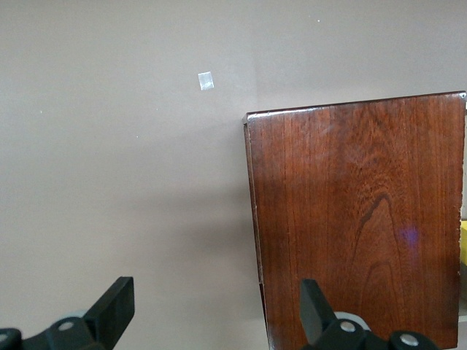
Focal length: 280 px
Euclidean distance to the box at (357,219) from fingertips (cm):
24.7
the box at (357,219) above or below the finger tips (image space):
above
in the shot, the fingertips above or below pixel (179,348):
above
